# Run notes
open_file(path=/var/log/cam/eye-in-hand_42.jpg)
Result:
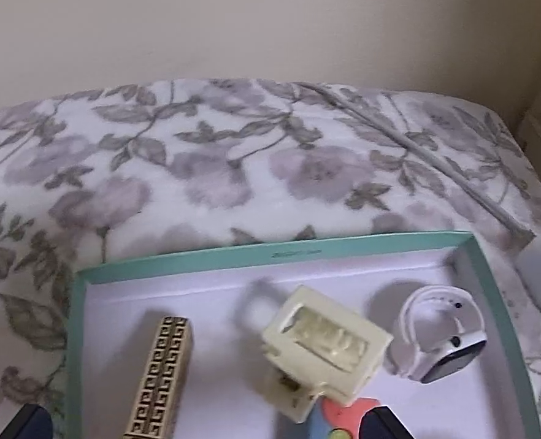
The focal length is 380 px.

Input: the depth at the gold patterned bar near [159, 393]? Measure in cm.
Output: 13.0
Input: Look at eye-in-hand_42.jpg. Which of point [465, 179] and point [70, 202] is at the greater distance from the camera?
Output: point [465, 179]
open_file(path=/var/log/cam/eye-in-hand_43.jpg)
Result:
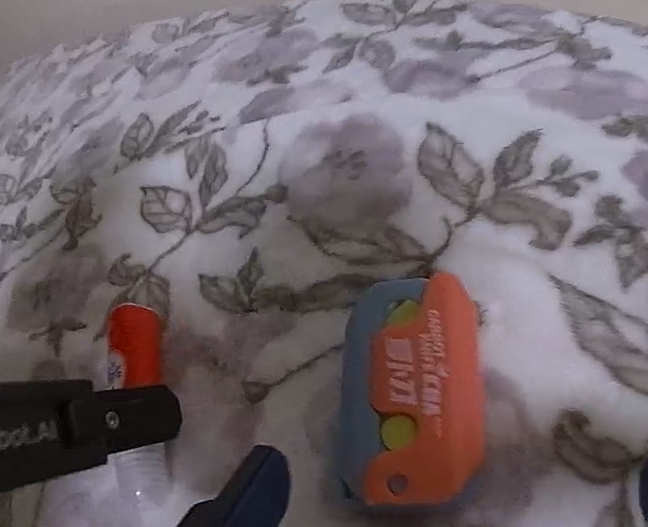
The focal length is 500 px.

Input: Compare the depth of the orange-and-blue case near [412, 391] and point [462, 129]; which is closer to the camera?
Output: orange-and-blue case near [412, 391]
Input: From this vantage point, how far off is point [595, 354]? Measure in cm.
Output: 13.7
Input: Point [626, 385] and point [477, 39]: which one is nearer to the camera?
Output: point [626, 385]
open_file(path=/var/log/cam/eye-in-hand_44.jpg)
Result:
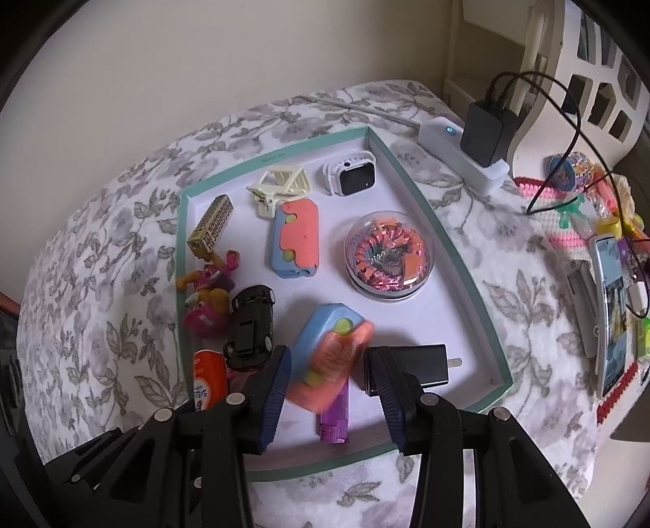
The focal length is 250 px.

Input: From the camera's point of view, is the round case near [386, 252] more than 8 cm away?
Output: Yep.
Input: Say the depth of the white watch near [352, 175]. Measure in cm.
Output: 21.4
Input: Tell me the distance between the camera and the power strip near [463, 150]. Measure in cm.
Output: 21.2
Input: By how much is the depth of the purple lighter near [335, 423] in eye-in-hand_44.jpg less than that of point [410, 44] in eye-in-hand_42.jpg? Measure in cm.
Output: 19.6
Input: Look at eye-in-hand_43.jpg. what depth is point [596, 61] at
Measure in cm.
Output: 22.6
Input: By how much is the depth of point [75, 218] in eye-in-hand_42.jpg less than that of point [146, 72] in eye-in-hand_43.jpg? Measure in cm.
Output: 14.2
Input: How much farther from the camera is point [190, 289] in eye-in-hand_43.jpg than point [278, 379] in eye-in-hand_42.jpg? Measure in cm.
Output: 5.6
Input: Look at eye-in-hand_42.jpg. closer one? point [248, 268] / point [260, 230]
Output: point [248, 268]
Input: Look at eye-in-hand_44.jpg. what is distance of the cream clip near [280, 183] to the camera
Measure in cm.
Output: 21.4
